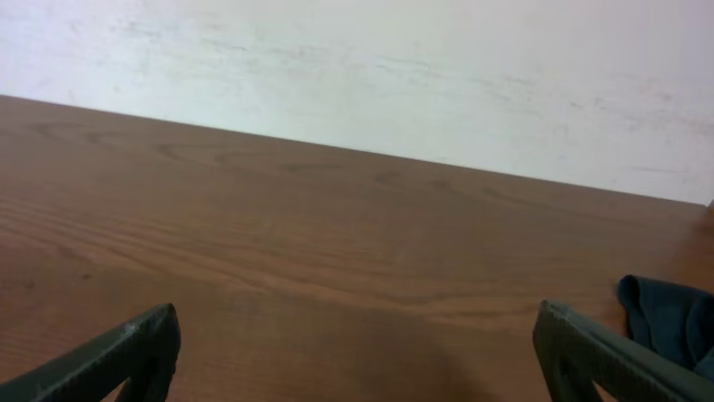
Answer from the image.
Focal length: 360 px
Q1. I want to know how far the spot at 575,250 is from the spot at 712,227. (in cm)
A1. 28.6 centimeters.

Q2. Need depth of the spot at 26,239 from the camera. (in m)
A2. 0.339 meters.

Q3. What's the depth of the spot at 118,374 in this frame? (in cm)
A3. 7.2 centimeters.

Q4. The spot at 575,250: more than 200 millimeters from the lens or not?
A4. Yes.

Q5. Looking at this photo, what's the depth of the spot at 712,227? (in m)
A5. 0.541 meters.

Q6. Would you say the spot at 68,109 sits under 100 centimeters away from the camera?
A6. Yes.

